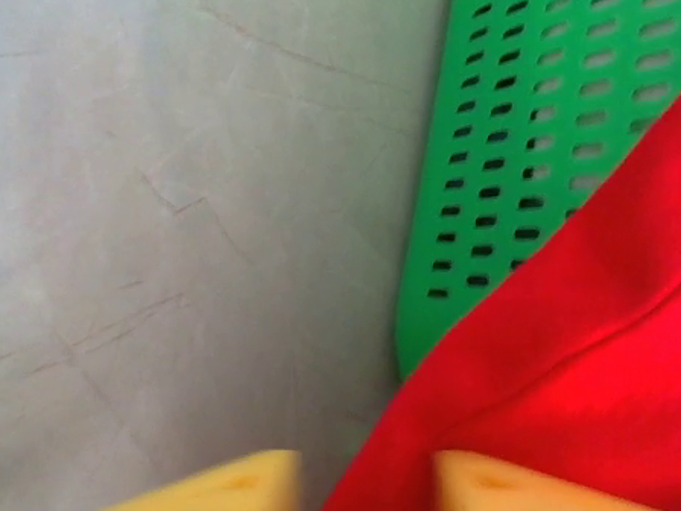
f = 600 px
Q: How far back from the lens is point (126, 61)?
A: 10.3 centimetres.
Q: Distance from camera to point (500, 90) minus distance to the red t-shirt at (674, 315): what is it?
A: 6.8 centimetres.
Q: Check the photo: how much farther is the green basket at (552, 72) than point (567, 406)?
A: 5.3 centimetres.
Q: How long would a straight line from the green basket at (552, 72) to point (22, 268) be?
A: 11.8 centimetres.
Q: Please determine how far apart point (237, 105) and the red t-shirt at (674, 315) are.
A: 8.8 centimetres.
